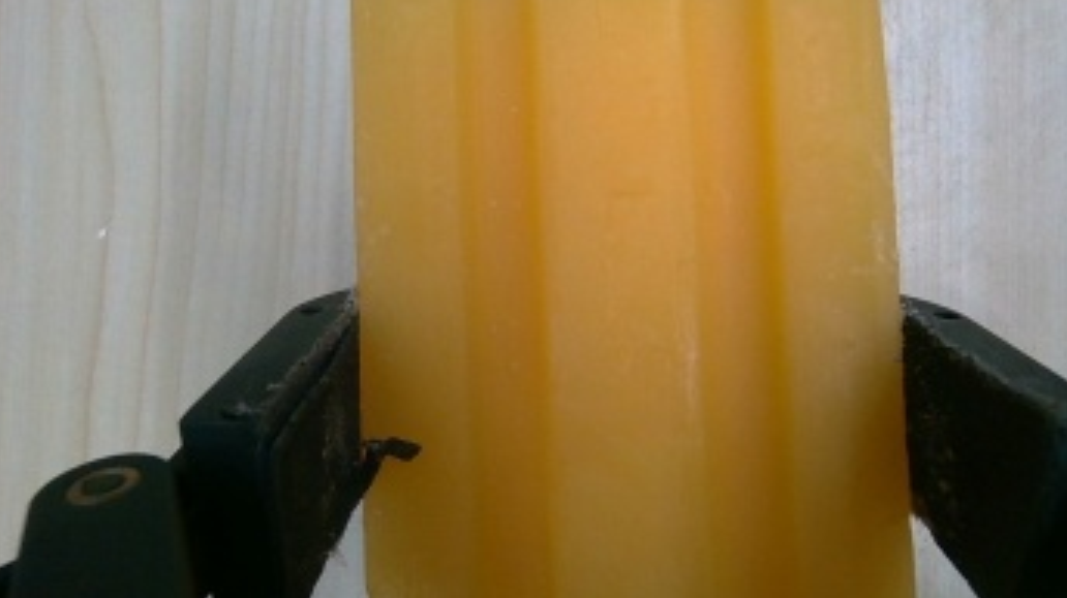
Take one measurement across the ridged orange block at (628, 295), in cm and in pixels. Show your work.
Real span ~ 6.2 cm
Edges: (361, 304), (897, 286)
Span in the image = sqrt((897 - 361)**2 + (304 - 286)**2) = 536 px
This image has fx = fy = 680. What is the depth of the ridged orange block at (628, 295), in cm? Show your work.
Distance = focal length * real span / span in the image = 680 * 6.2 / 536 = 7.9 cm
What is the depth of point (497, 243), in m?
0.086
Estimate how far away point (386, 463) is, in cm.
7.9
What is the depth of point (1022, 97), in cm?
16.7
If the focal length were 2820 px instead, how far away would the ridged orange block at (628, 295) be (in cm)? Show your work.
Distance = focal length * real span / span in the image = 2820 * 6.2 / 536 = 32.6 cm
